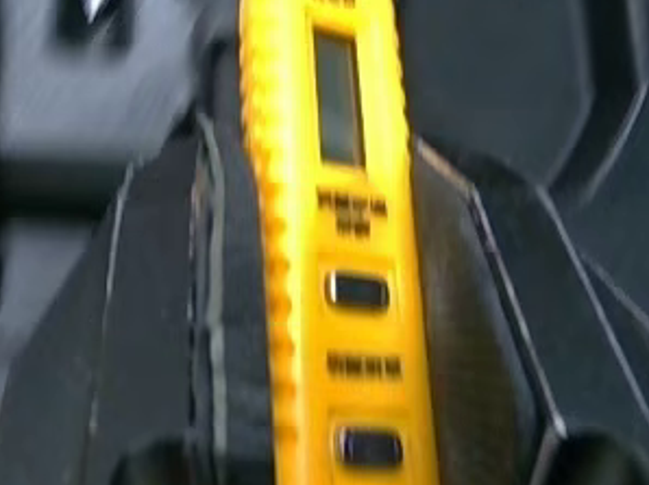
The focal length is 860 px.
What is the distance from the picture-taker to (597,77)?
0.148 m

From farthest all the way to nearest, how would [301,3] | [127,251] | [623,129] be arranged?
[623,129], [301,3], [127,251]

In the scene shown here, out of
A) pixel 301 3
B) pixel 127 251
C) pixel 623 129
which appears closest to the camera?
pixel 127 251

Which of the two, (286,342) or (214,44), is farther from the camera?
(214,44)

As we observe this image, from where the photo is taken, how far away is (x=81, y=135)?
11.7 cm

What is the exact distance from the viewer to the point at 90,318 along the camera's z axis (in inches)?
2.57

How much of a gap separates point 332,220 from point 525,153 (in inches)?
2.54

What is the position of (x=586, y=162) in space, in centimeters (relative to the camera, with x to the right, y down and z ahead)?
(4.2, -1.3, 14.2)

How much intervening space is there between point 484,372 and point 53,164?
0.235 ft

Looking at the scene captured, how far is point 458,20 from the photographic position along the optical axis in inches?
5.79

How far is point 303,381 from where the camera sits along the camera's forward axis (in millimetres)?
80

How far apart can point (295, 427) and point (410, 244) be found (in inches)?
0.87

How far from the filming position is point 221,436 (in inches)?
2.41

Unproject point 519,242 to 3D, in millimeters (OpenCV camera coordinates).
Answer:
(16, 0, 73)

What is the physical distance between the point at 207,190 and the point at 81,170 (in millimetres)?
43

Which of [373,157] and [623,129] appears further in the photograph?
[623,129]

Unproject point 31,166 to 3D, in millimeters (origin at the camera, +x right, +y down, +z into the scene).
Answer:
(-40, -11, 115)

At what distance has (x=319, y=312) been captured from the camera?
8.2 cm

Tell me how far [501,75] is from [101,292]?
0.317 feet

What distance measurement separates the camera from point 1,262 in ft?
0.380

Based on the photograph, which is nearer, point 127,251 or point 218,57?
point 127,251

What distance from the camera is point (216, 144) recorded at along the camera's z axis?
8.7cm

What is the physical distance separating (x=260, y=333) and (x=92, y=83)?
2.63 inches
